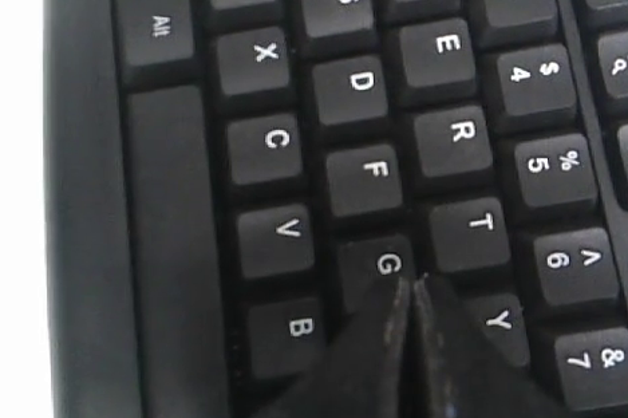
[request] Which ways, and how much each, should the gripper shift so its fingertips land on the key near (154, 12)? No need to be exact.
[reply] 5 cm left, 6 cm up and 4 cm forward.
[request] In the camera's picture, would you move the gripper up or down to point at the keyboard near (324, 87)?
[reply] Up.
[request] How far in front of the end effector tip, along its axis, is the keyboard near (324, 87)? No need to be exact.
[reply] 3 cm.
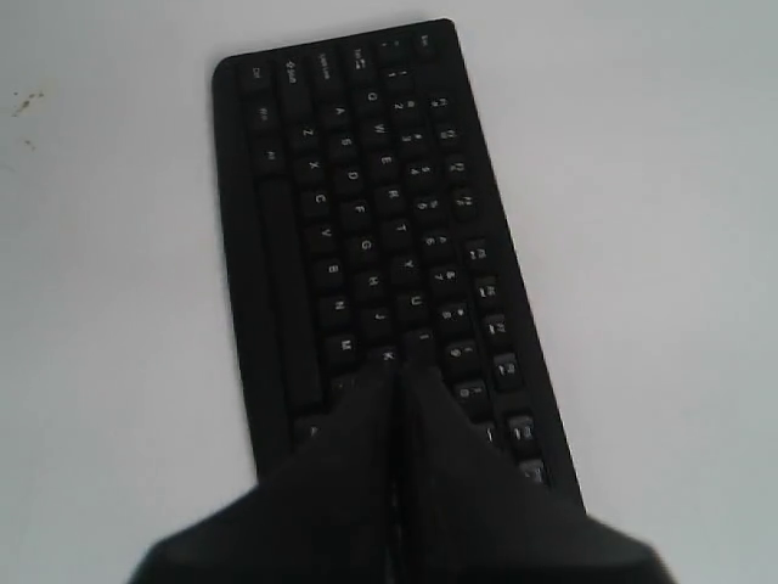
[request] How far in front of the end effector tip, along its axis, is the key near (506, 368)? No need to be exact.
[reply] 15 cm.
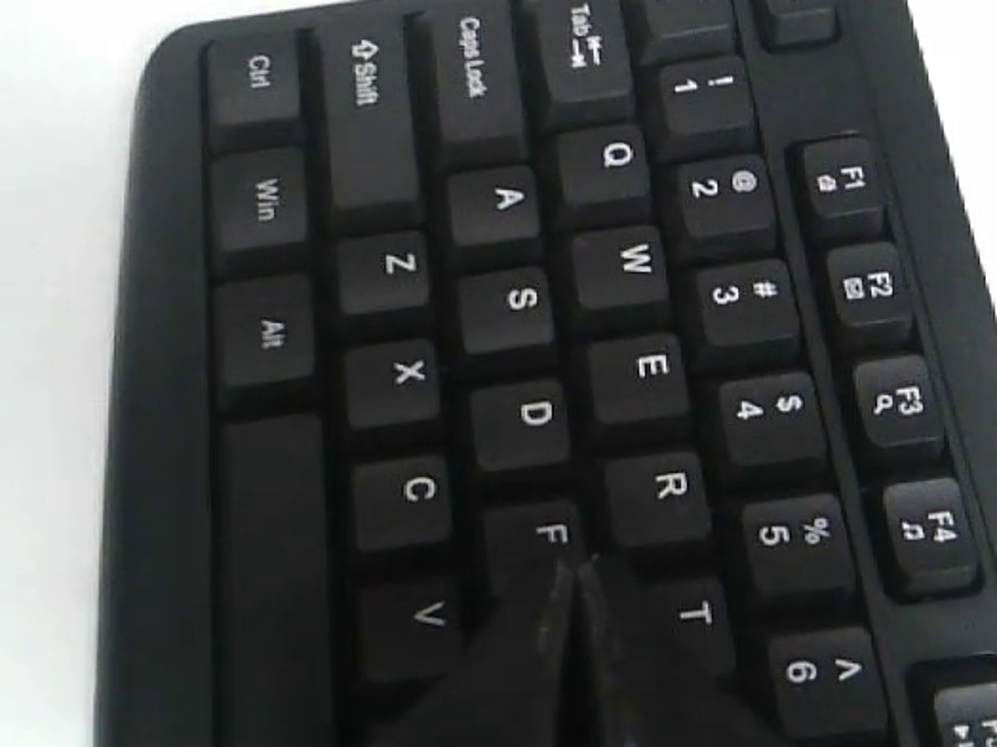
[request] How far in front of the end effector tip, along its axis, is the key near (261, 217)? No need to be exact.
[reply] 6 cm.
